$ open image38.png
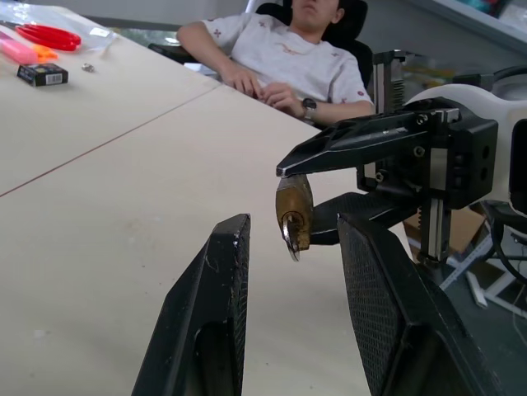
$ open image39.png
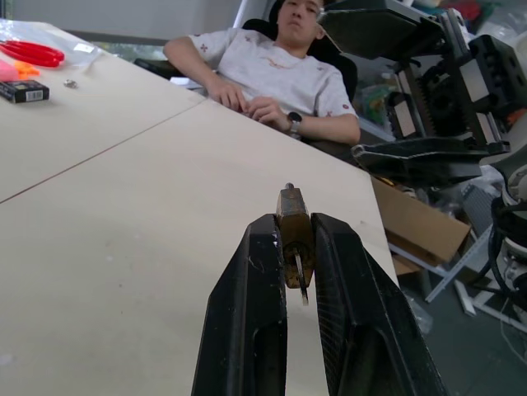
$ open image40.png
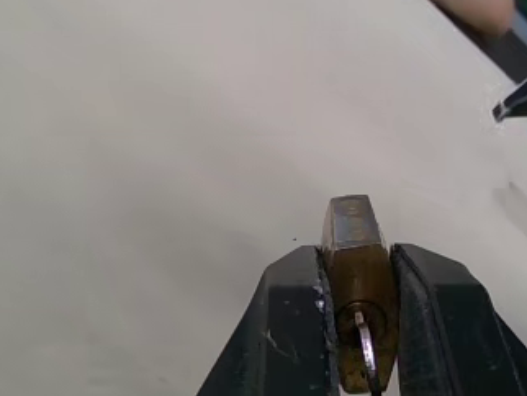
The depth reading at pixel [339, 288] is 9.4 cm.
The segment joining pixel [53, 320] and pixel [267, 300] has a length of 6.7 cm.
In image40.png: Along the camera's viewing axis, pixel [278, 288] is 8.2 cm out.
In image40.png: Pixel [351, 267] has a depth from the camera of 9.4 cm.
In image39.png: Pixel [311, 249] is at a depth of 9.2 cm.
